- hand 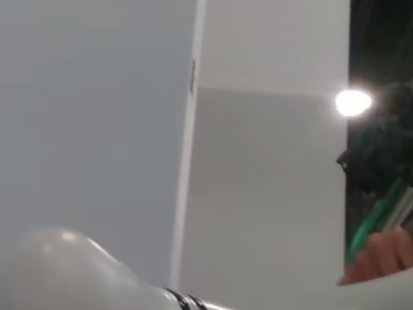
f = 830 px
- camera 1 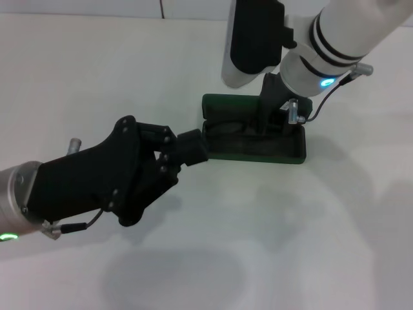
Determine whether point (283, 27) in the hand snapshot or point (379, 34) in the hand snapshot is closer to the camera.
Point (283, 27) in the hand snapshot

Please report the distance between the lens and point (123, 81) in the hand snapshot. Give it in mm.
1005mm

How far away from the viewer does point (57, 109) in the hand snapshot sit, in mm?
985mm

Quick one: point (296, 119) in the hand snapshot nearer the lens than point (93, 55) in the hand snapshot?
Nope

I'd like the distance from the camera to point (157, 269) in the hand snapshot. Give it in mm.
907mm

